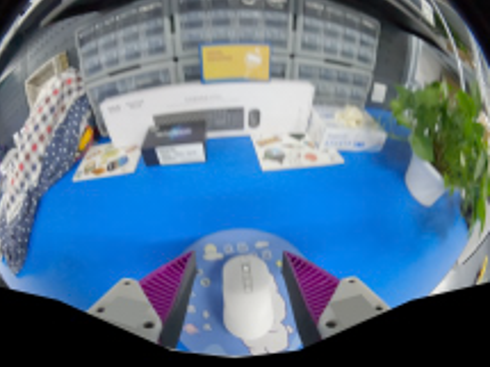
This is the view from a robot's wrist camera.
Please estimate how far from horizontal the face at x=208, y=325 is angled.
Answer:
1 deg.
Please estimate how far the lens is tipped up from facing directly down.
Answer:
43 deg.
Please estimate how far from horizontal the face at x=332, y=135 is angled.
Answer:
90 deg.
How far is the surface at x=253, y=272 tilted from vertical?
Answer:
65 deg.
